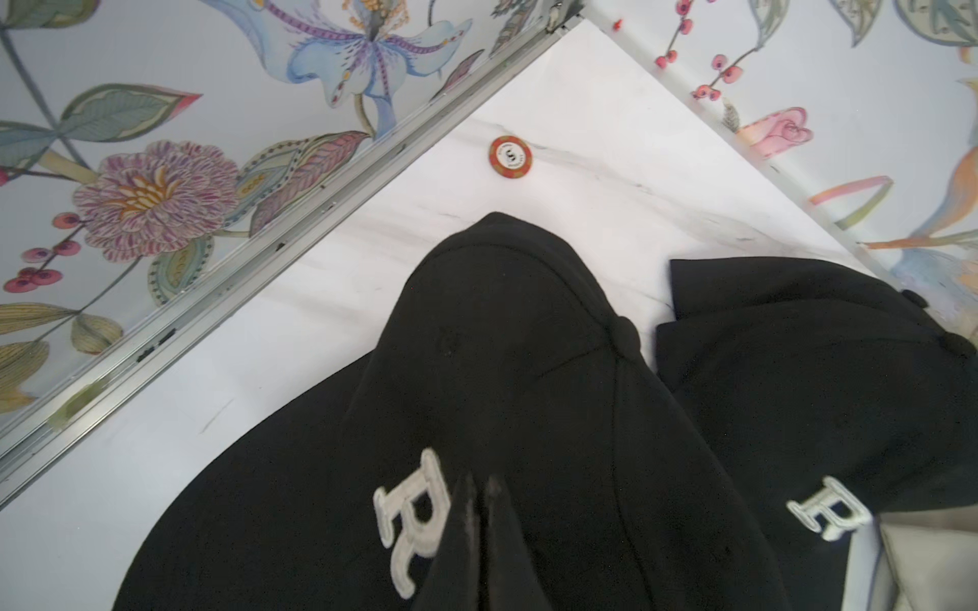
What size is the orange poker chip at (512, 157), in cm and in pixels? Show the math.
Physical size ≈ 3.9 cm
Edge pixels: (489, 157), (532, 157)
Apparent size = 532 − 489 = 43 px
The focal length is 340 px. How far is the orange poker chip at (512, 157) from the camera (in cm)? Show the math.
Distance from the camera = focal length × physical size ÷ apparent size = 340 × 3.9 ÷ 43 = 30.8 cm
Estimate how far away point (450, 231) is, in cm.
27.6
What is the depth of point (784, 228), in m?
0.342
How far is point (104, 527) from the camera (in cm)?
18.9
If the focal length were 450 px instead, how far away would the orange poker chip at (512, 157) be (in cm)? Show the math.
Distance from the camera = focal length × physical size ÷ apparent size = 450 × 3.9 ÷ 43 = 40.8 cm
